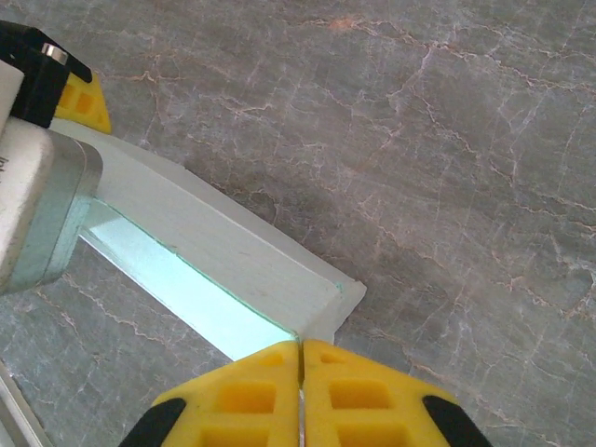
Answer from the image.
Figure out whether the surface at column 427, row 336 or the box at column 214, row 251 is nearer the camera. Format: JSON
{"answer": "box at column 214, row 251"}
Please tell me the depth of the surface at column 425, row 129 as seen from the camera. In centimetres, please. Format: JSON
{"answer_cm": 22.1}
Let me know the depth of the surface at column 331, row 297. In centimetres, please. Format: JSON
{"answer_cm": 11.3}
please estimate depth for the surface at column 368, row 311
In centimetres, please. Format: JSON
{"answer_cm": 21.7}
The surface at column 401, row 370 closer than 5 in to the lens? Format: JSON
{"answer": false}
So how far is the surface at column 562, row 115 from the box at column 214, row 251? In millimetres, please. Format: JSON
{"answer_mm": 207}
